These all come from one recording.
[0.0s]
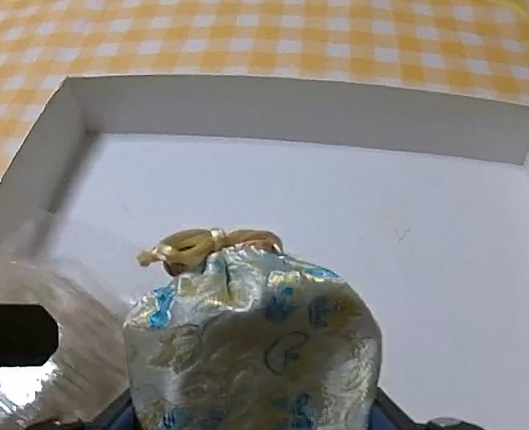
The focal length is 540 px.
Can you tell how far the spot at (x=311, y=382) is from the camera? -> 114 millimetres
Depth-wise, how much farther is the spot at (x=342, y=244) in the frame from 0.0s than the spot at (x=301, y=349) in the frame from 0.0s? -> 188 millimetres
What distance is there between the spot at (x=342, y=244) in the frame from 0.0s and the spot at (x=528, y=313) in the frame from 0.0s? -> 112 millimetres
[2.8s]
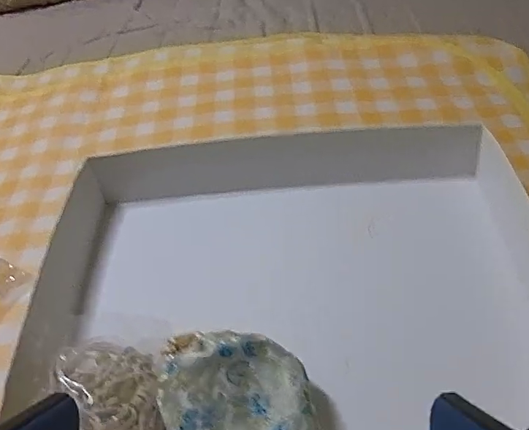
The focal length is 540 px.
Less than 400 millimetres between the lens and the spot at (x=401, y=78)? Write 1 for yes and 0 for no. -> 0
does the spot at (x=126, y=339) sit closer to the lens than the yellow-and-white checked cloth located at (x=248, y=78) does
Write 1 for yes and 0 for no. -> 1
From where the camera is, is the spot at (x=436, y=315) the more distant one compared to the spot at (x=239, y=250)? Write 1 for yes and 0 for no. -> 0
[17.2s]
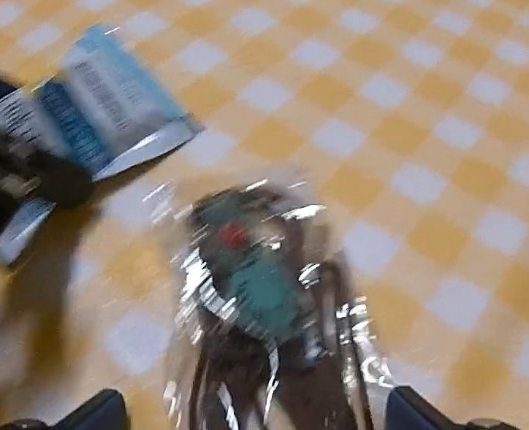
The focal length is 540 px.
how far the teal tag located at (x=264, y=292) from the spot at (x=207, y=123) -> 88 millimetres
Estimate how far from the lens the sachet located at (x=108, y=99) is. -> 205 millimetres
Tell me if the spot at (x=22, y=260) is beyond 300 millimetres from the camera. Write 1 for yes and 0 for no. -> 0
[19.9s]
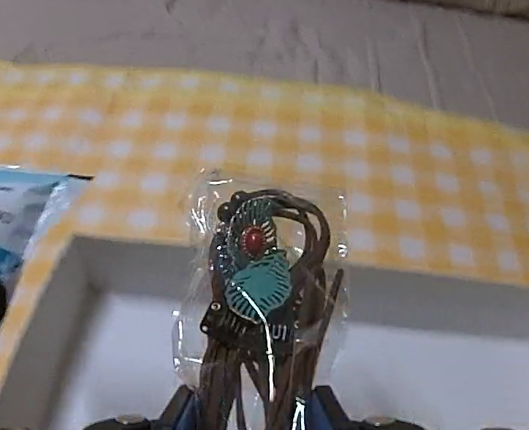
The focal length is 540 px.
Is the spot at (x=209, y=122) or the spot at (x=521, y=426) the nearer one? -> the spot at (x=521, y=426)
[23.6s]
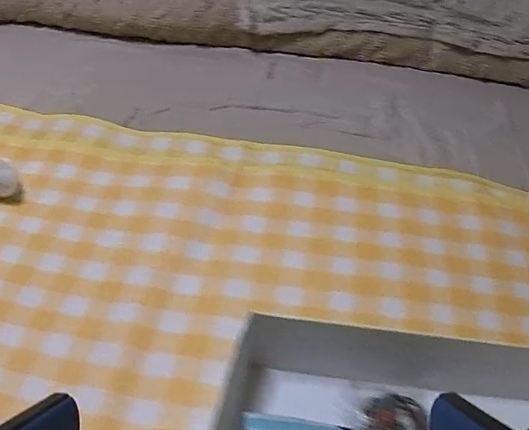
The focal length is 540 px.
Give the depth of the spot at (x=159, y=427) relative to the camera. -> 305 millimetres
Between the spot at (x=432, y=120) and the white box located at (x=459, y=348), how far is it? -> 386 millimetres
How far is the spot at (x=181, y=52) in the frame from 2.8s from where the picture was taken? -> 615 millimetres
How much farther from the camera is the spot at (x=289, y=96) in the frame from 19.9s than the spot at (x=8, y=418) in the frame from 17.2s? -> 350 millimetres
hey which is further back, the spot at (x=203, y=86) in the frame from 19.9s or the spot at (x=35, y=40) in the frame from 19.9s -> the spot at (x=35, y=40) in the frame from 19.9s
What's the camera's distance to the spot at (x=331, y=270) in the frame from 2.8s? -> 363 millimetres
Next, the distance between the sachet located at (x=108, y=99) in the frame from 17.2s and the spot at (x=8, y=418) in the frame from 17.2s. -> 124 millimetres
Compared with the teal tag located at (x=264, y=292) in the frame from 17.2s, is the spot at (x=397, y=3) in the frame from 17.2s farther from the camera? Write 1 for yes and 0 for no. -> 1
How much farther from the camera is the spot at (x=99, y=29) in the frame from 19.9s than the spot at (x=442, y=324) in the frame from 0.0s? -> 333 millimetres
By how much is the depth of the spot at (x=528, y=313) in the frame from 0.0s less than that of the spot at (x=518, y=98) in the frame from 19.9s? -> 281 millimetres
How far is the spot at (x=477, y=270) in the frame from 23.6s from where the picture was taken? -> 429 millimetres
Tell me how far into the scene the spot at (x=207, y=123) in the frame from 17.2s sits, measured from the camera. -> 226 millimetres
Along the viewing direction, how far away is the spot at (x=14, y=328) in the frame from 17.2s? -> 168 millimetres
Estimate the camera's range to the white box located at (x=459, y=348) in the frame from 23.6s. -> 312 millimetres
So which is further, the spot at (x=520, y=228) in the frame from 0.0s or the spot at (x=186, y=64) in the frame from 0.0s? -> the spot at (x=186, y=64) in the frame from 0.0s
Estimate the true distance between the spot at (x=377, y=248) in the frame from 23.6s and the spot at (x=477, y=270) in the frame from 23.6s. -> 87 millimetres
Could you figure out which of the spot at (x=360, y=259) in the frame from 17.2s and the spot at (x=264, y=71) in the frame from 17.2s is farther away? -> the spot at (x=264, y=71) in the frame from 17.2s
